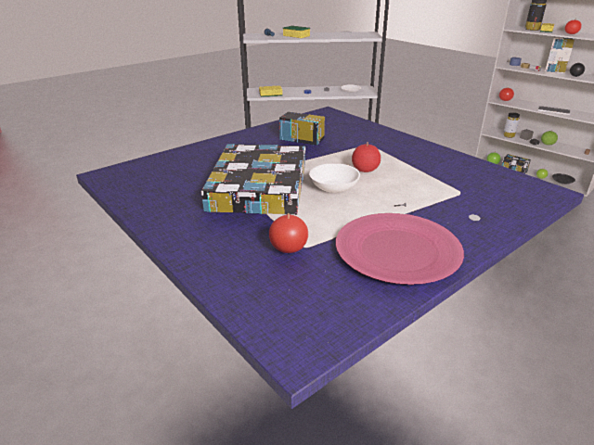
Query: Find how much deeper point (71, 246) is than the box at (302, 128) in this image. In cm, please. Use a full sentence.
Result: Taking the box at (302, 128) as the reference, point (71, 246) is farther away by 66.8cm.
Query: Is the bowl at (334, 177) nearer the camera than the plate at (399, 247), or is it the reverse? Use a full sentence.
Result: Out of the bowl at (334, 177) and the plate at (399, 247), closest to the camera is the plate.
Query: distance from point (206, 268) to the box at (302, 128) (cm)? Use a full sentence.
Result: The segment joining point (206, 268) and the box at (302, 128) has a length of 67.1cm.
Query: Which is the far one, point (206, 268) or point (35, 397)? Use a full sentence.
Result: Looking at point (206, 268) and point (35, 397), the one further back is point (35, 397).
Query: whats closer to the camera point (537, 47) or point (340, 192)
Use a full sentence.
Result: Between point (537, 47) and point (340, 192), the one that comes first in depth is point (340, 192).
